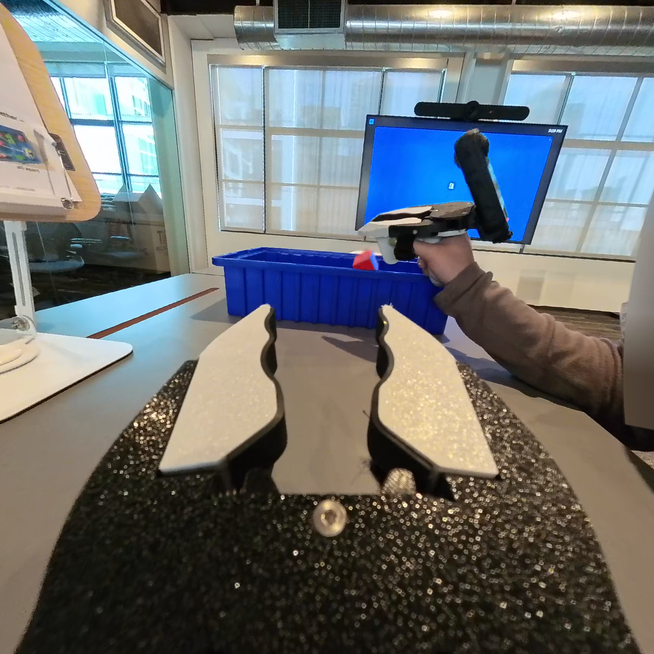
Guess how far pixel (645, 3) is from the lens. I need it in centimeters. 267.4 cm
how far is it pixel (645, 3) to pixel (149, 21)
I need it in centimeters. 499.9 cm
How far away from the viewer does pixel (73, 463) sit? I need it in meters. 0.185 m
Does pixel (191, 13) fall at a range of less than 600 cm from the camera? Yes
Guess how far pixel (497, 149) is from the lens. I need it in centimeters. 243.0 cm
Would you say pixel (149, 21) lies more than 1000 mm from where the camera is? Yes
